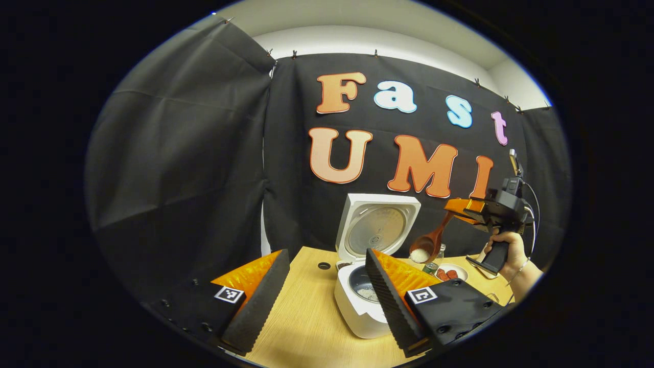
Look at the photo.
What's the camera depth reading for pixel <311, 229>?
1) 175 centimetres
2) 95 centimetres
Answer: 2
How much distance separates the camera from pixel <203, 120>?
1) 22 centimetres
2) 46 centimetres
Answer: 2
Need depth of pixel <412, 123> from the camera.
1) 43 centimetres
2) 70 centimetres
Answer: 2
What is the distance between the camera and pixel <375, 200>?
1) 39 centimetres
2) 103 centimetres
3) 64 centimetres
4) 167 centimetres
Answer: 1
